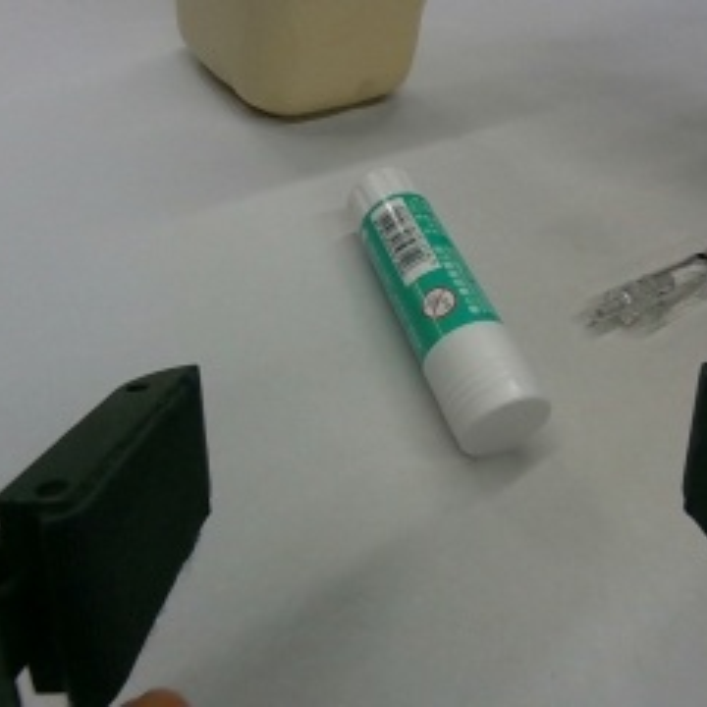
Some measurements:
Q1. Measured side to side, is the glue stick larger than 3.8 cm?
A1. Nope.

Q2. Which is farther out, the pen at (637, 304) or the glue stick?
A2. Of the pen at (637, 304) and the glue stick, the one farther from the camera is the pen.

